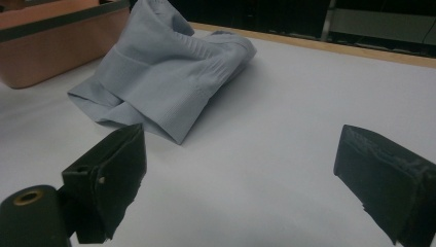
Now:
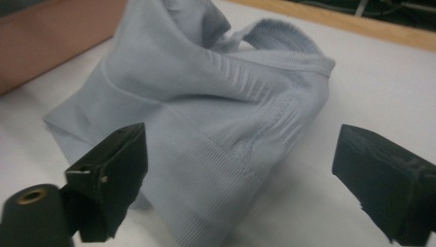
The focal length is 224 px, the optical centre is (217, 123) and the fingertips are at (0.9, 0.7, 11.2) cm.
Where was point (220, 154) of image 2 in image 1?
[181, 79]
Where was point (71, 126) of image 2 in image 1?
[88, 93]
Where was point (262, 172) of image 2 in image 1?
[204, 88]
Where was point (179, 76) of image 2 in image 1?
[158, 42]
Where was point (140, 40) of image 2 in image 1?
[138, 26]
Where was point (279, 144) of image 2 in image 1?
[214, 76]
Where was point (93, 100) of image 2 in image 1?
[106, 69]
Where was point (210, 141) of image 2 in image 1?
[175, 74]
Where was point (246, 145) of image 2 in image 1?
[195, 76]
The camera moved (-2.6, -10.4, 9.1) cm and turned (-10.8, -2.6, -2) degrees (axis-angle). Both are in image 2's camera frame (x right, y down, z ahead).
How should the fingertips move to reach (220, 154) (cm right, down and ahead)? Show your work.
In image 1: (181, 79)
Lens distortion: small
Without the rotation = (181, 79) rotated by (10.8, 2.6, 2) degrees = (192, 32)
Shift in y = 32 - 154 = -122 px
Pixels from centre = 32 - 123 = -91 px
Depth = (focal length * move down - pixels from centre * move ahead) / shift = (224 * (-10.4) - (-91) * 9.1) / (-122) = (-2329.6 - (-828.1)) / (-122) = -1501.5 / (-122) = 12.3 cm
Right of the camera = (x - centre x) * depth / focal length = (220 - 217) * 12.3 / 224 = 0.2 cm
Down from the camera = (y - centre y) * depth / focal length = (154 - 123) * 12.3 / 224 = 1.7 cm
Offset = (right, down, depth) - fingertips = (0.2, 1.7, 12.3) - (0.9, 0.7, 11.2) = (-0.7, 1.0, 1.1) cm
Between the fingers? maybe
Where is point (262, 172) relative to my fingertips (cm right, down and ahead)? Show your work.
In image 1: (204, 88)
Lens distortion: small
Without the rotation = (204, 88) rotated by (10.8, 2.6, 2) degrees = (216, 43)
Shift in y = 43 - 172 = -129 px
Pixels from centre = 43 - 123 = -80 px
Depth = (focal length * move down - pixels from centre * move ahead) / shift = (224 * (-10.4) - (-80) * 9.1) / (-129) = (-2329.6 - (-728)) / (-129) = -1601.6 / (-129) = 12.4 cm
Right of the camera = (x - centre x) * depth / focal length = (262 - 217) * 12.4 / 224 = 2.5 cm
Down from the camera = (y - centre y) * depth / focal length = (172 - 123) * 12.4 / 224 = 2.7 cm
Offset = (right, down, depth) - fingertips = (2.5, 2.7, 12.4) - (0.9, 0.7, 11.2) = (1.6, 2.0, 1.2) cm
Between the fingers? no
